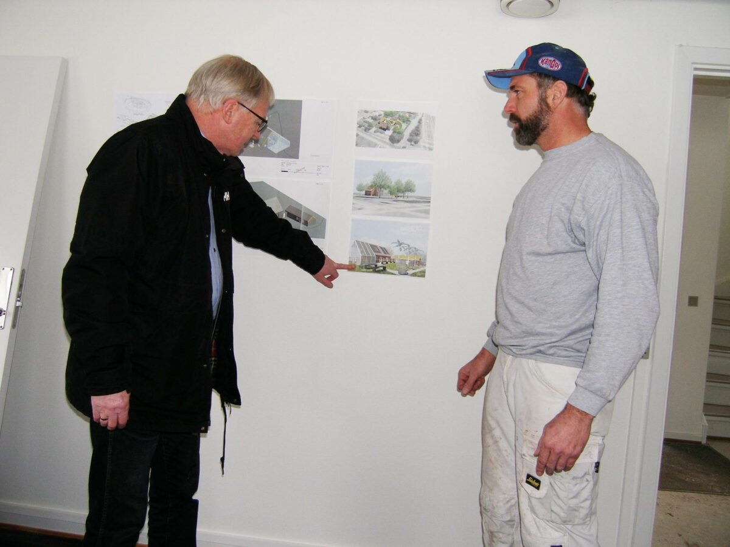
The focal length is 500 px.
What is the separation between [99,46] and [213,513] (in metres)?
1.97

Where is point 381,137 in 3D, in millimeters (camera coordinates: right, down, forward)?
(64, -516, 1914)

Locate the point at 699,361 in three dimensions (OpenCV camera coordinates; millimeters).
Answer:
(2544, 672, 3830)

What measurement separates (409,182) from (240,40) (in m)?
0.87

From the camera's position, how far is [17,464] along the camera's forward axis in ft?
7.13

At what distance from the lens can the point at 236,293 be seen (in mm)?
2033

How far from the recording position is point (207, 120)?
1.48 meters

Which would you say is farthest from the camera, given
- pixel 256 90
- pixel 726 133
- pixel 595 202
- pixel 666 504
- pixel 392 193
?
pixel 726 133

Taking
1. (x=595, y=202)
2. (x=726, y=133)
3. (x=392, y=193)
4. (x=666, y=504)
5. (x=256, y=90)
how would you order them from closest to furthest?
1. (x=595, y=202)
2. (x=256, y=90)
3. (x=392, y=193)
4. (x=666, y=504)
5. (x=726, y=133)

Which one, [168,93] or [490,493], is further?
[168,93]

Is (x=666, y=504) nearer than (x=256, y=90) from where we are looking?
No

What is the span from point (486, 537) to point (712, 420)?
11.1 feet

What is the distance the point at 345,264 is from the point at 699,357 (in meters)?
3.29

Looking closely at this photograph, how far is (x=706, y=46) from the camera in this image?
1800 millimetres

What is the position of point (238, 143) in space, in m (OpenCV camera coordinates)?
(-0.39, -0.40, 1.54)

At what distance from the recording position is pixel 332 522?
2.03 m

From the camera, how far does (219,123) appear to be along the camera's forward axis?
1.48 metres

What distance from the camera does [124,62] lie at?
204 centimetres

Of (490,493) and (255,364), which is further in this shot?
(255,364)

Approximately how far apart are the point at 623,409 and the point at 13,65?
9.08 ft

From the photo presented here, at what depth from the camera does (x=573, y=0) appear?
1816mm

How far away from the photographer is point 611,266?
117cm

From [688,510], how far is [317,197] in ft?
8.80
